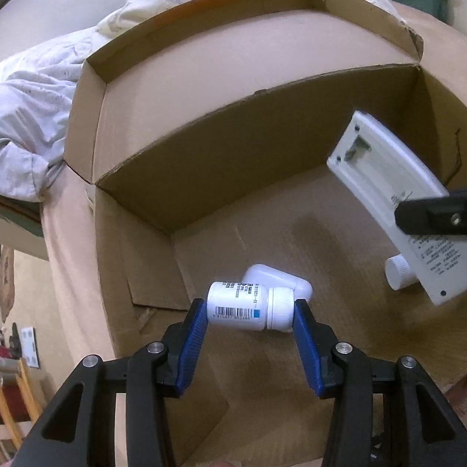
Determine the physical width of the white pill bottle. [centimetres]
approximately 2.5 cm
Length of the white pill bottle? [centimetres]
approximately 4.4 cm
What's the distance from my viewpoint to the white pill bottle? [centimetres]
approximately 11.1 cm
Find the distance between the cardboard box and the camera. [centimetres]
approximately 11.9 cm
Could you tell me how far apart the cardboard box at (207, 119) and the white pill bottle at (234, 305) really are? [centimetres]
approximately 10.6 cm
